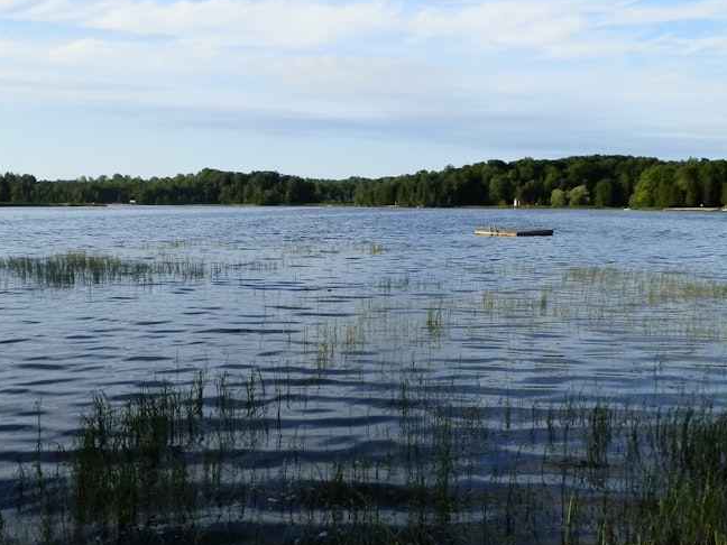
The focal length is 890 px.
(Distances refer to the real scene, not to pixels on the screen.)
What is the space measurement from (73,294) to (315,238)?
35.6 m

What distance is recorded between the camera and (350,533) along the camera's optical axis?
7748 millimetres

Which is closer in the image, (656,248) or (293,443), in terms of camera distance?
(293,443)

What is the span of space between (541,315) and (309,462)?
1332 cm

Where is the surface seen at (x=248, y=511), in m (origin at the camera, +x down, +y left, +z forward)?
(2.29, 1.10, 8.45)

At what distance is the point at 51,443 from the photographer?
35.4 feet

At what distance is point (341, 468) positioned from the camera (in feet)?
30.3

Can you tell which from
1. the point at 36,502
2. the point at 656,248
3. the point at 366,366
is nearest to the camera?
the point at 36,502

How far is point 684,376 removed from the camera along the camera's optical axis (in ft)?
49.5

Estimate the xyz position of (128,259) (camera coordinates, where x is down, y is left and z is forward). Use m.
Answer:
(-0.55, 10.16, 38.30)

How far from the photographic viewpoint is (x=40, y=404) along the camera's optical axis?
41.8 ft

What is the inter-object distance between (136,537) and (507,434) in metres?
5.21

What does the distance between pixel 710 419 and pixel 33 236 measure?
5714cm

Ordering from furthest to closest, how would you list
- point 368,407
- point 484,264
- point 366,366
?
1. point 484,264
2. point 366,366
3. point 368,407

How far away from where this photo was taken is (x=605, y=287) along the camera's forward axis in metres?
28.9

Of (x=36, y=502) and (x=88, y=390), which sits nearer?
(x=36, y=502)

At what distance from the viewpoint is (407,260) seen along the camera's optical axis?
41669 millimetres

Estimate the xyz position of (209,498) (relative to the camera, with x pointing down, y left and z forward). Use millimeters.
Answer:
(2247, 1532, 8768)

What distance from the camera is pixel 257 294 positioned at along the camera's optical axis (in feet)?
87.6

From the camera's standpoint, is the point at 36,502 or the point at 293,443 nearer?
the point at 36,502

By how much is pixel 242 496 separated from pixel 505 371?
748 cm

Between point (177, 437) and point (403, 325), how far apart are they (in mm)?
10166

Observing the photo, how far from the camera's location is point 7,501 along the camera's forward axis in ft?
28.3
